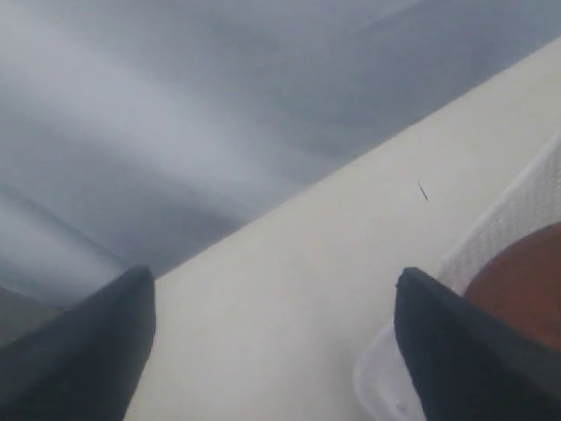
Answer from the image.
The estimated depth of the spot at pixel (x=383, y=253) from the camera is 38.4 cm.
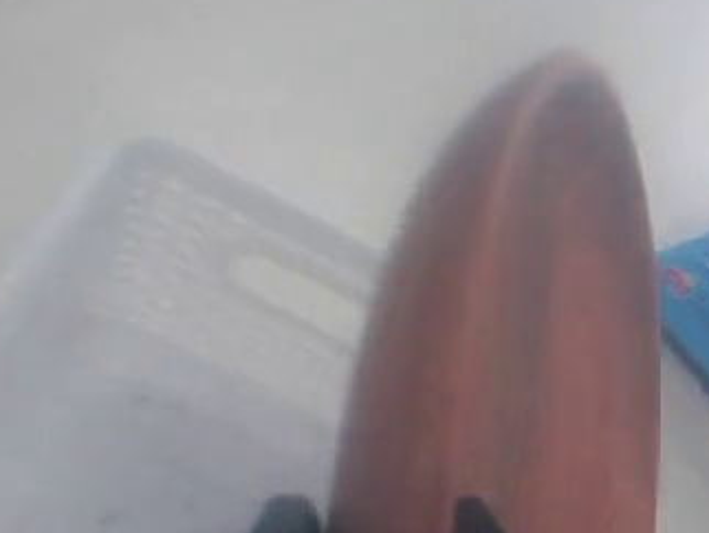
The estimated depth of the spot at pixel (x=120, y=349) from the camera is 35.6 cm.
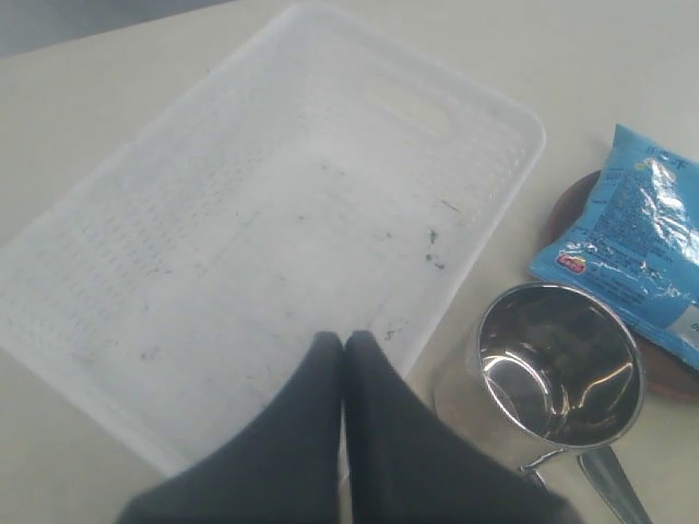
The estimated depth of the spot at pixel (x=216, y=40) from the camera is 38.5 cm.
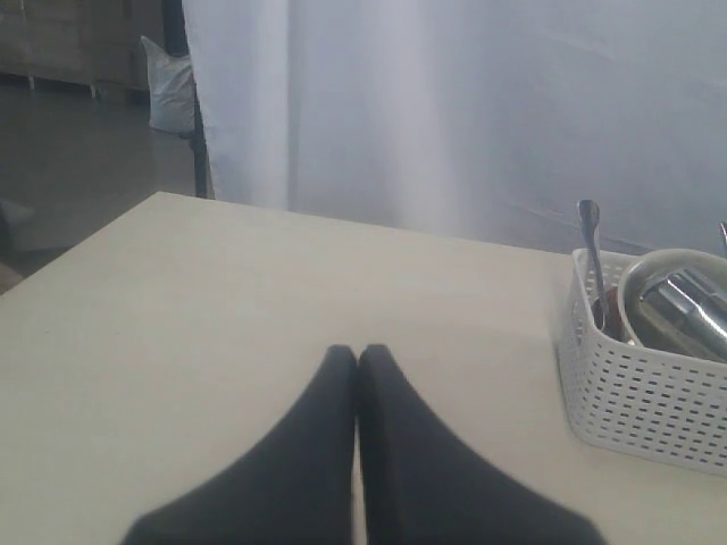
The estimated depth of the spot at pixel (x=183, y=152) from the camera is 291.6 cm.
